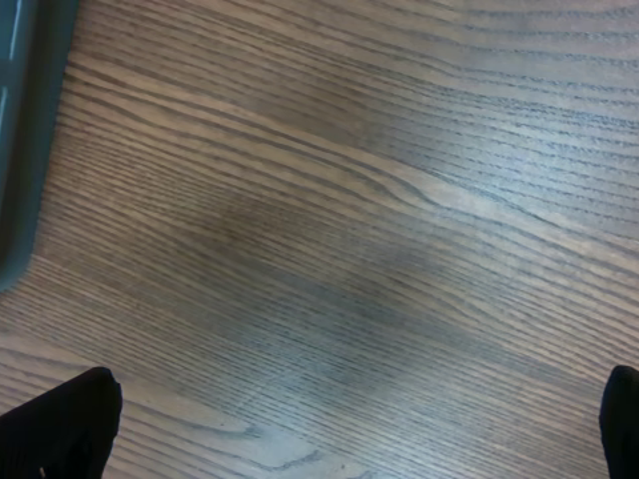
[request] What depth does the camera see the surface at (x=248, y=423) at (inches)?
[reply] approx. 9.7 inches
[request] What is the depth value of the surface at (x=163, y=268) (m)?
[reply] approx. 0.242 meters
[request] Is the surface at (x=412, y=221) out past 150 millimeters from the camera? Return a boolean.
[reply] true
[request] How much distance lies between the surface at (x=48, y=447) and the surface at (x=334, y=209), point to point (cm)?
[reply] approx. 16.4 centimeters
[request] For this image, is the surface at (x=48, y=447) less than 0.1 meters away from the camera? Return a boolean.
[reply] true
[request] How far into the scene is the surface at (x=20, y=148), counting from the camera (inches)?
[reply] approx. 8.5 inches
